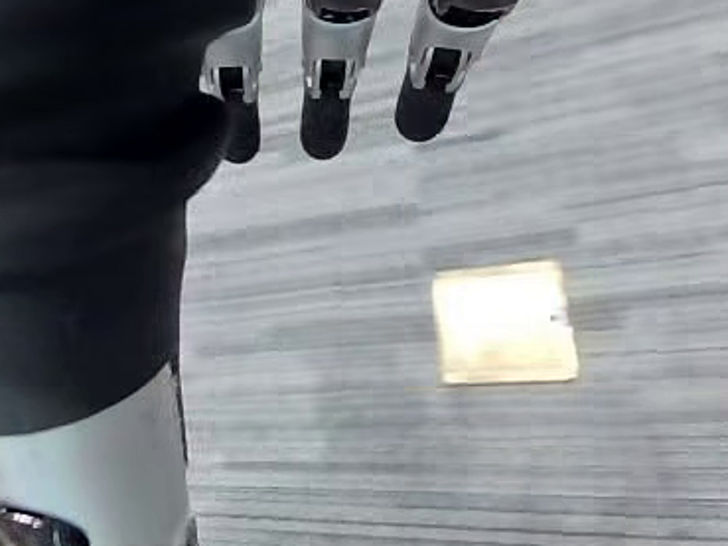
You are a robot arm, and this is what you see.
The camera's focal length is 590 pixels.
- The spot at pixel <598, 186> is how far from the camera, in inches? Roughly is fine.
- Approximately 23 in.
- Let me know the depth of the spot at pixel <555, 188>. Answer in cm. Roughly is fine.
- Approximately 61 cm.
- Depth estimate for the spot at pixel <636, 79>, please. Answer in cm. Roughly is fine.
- Approximately 62 cm.
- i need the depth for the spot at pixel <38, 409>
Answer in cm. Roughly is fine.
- Approximately 6 cm.
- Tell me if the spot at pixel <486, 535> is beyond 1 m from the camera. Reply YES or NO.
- NO.
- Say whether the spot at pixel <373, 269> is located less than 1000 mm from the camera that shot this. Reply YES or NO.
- YES.
